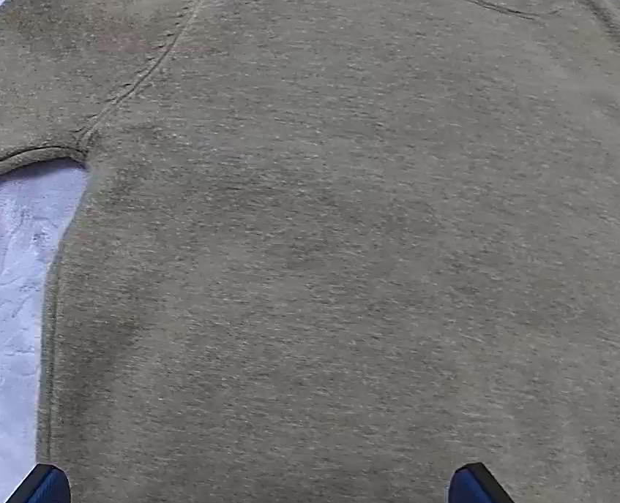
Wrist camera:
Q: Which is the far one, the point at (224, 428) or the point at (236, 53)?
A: the point at (236, 53)
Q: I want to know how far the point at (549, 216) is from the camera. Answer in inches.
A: approx. 8.1 in
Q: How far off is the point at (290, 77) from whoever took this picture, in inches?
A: approx. 8.6 in
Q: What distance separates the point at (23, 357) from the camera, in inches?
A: approx. 7.4 in
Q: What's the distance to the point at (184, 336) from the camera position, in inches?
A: approx. 7.2 in
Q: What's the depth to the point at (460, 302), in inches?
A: approx. 7.6 in
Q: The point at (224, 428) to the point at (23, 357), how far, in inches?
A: approx. 4.4 in
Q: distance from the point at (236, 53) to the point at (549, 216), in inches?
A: approx. 7.0 in
